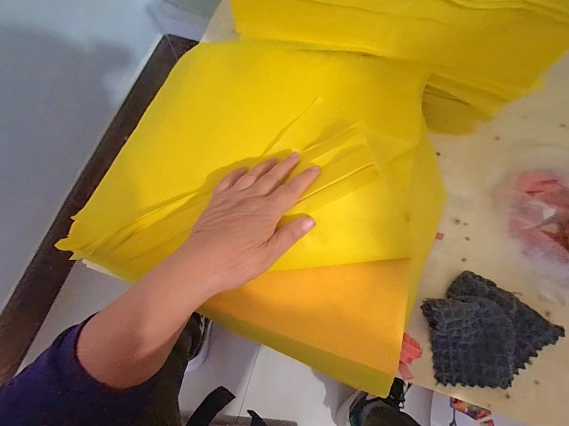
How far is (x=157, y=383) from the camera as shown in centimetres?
35.3

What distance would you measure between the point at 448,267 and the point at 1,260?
2.914 feet

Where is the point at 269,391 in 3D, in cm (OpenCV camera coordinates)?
(-3.9, 46.7, 67.1)

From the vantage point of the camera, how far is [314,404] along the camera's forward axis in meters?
0.662

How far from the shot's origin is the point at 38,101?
55.8 centimetres

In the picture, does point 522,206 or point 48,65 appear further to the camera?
point 48,65

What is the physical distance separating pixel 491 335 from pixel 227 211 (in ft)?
1.095

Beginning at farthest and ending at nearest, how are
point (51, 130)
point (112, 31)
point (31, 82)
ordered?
point (112, 31) > point (51, 130) > point (31, 82)

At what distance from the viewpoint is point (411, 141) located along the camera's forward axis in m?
0.288

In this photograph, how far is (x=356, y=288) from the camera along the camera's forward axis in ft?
0.948

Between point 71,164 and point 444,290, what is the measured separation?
0.895 meters

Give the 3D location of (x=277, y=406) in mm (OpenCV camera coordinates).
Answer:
(-17, 499, 660)

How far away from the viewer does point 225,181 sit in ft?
0.886

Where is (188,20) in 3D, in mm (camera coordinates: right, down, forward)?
(-311, -623, 827)

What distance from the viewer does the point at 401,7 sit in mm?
259

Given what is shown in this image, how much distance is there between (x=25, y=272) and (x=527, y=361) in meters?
1.010

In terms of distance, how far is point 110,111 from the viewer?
2.576ft

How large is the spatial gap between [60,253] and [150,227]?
692 mm

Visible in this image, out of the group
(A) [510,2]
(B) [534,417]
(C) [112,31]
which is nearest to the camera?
(A) [510,2]

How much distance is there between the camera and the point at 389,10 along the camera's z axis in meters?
0.266

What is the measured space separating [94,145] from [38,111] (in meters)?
0.181

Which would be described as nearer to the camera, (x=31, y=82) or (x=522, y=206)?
(x=522, y=206)

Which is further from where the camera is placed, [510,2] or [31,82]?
[31,82]
